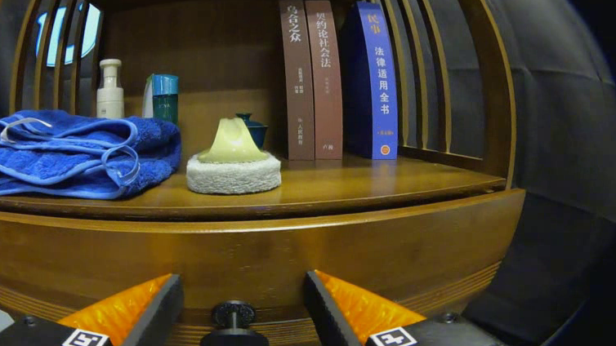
Input: At what distance from the camera does the point at 163,195 appear?
Output: roughly 168mm
Input: How far does the camera sit from the point at 339,121?
Output: roughly 362mm
Input: What's the distance to the folded blue towel at pixel 78,153 from the camera position?
Output: roughly 139mm
Input: How far away does the teal box at pixel 162,97 sit from the point where this was shot?
Output: roughly 320mm
Input: I'm trying to figure out how much farther back the white pump bottle at pixel 110,90 is than the countertop at pixel 368,181. Any idea?
Output: roughly 72mm
